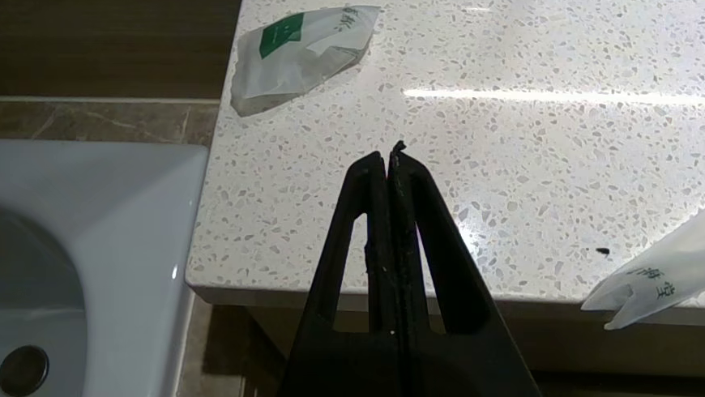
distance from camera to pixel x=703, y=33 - 332 mm
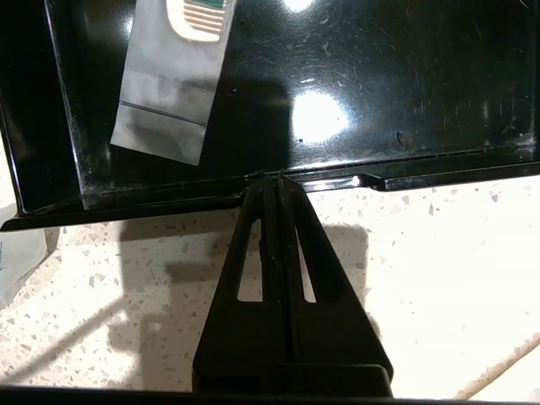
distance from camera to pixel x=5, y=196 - 169 mm
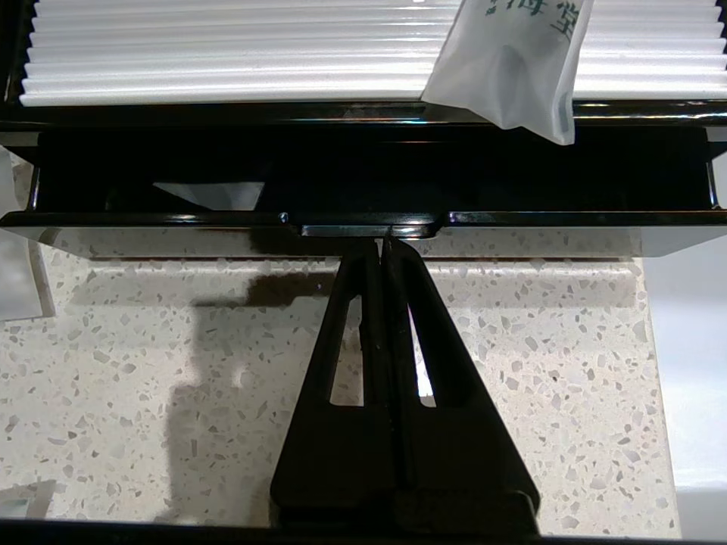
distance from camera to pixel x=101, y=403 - 180 mm
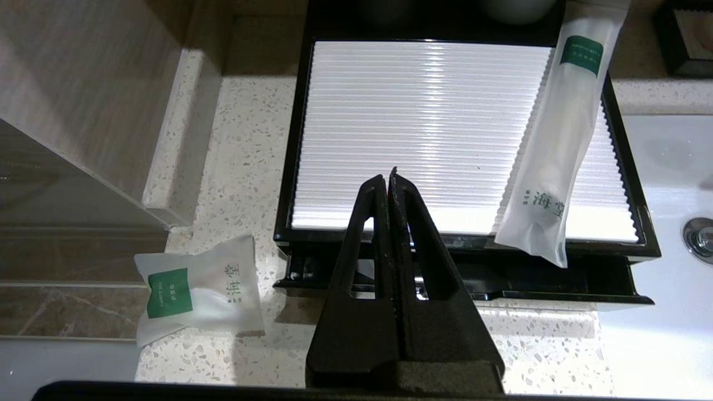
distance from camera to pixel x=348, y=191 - 218 mm
